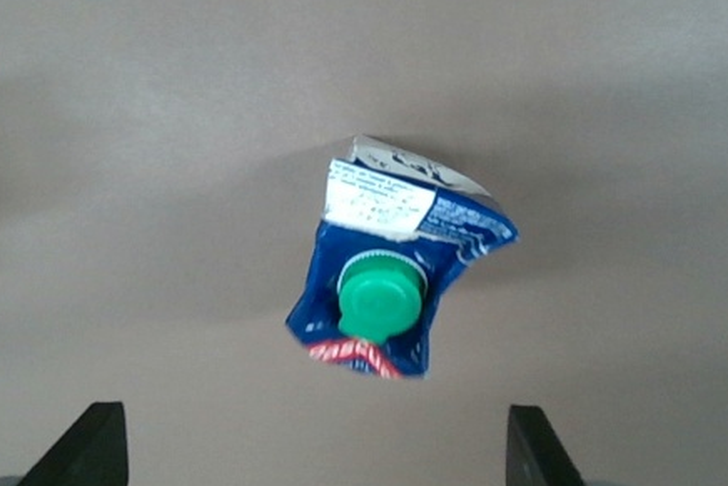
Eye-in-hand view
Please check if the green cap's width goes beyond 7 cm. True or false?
False.

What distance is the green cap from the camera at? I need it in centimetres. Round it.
Approximately 24 cm.

